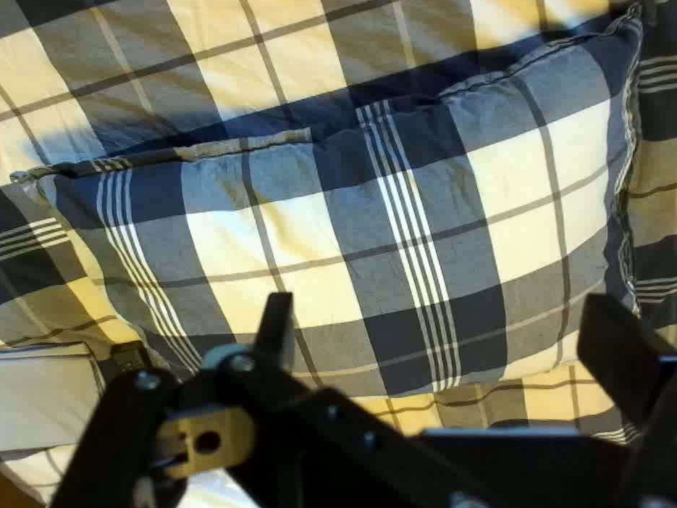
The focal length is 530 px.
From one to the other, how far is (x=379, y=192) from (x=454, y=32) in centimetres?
20.6

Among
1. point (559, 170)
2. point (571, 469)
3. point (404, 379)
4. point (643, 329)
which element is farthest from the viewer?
point (404, 379)

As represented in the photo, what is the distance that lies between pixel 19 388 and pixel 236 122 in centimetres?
56.8

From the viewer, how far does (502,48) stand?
0.608 m

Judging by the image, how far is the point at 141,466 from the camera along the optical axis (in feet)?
0.279

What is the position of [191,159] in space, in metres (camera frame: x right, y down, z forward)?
(-0.166, -0.106, 0.598)

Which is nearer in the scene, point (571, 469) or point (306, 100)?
point (571, 469)

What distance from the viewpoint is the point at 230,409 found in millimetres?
110

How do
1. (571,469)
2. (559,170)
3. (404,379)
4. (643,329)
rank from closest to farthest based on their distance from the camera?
(571,469), (643,329), (559,170), (404,379)

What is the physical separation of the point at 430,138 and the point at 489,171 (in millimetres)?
69

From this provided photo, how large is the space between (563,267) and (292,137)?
0.341 metres

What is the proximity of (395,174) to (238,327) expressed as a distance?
0.783 feet

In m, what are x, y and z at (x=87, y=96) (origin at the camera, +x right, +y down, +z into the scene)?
(-0.297, -0.187, 0.630)

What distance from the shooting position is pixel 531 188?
55.6cm

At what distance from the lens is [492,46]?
60.5 cm

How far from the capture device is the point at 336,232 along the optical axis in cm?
56.2

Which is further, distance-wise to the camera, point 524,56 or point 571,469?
point 524,56

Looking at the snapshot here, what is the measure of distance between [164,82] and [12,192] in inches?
10.46

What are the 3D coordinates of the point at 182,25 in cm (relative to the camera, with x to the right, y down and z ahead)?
(-17.3, -25.4, 58.9)

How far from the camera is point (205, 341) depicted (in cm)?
60.2

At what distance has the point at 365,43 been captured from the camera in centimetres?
60.3

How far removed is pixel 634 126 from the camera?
634mm

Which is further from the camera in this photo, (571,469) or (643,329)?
(643,329)
